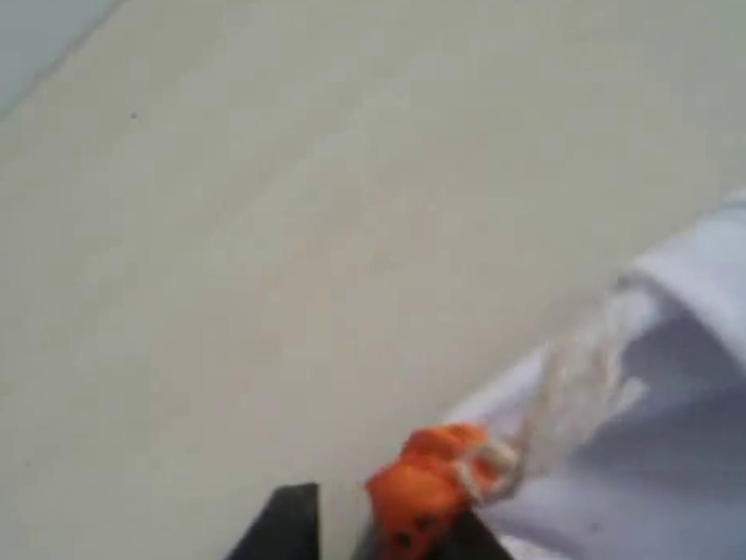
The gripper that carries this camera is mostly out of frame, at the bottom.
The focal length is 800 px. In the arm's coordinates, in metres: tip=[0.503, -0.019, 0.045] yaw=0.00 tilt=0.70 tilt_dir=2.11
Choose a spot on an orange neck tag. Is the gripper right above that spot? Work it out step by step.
Orange neck tag: at (425, 481)
Spot straight below the gripper: (487, 534)
Gap right in the picture ≈ 0.015 m, ignoring height (the point only appears left of the landing spot because of the viewpoint)
Gap up in the picture ≈ 0.008 m
Picture right, in the arm's axes = (cos(yaw), sin(yaw)) = (cos(0.00), sin(0.00)) = (1.000, 0.000)
Picture up, in the arm's axes = (-sin(yaw), cos(yaw)) = (0.000, 1.000)
Move = gap right × picture right + gap up × picture up = 0.015 × (1.000, 0.000) + 0.008 × (0.000, 1.000) = (0.015, 0.008) m
New position = tip + move = (0.503, -0.019) + (0.015, 0.008) = (0.518, -0.011) m
Distance to move = √(0.015² + 0.008²) = 0.017 m
Lined up (within 0.02 m)? 0.017 < 0.02, so yes
